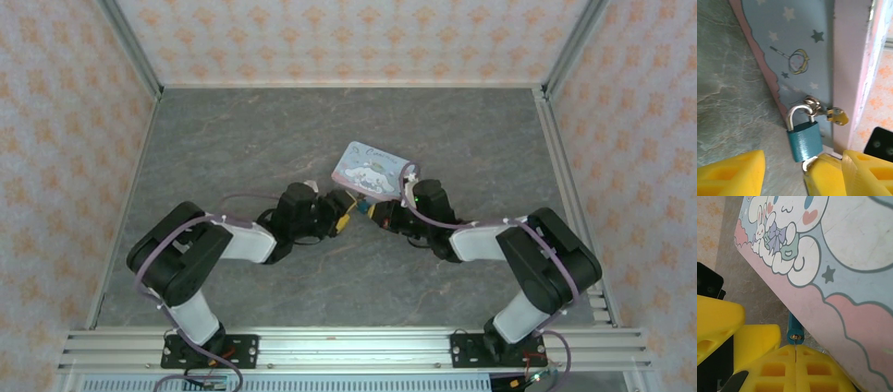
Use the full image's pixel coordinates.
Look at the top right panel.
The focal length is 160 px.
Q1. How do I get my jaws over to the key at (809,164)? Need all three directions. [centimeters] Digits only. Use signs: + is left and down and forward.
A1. (-0.5, 3.3, 2.5)

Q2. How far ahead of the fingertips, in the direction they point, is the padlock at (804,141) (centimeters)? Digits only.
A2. 2.2

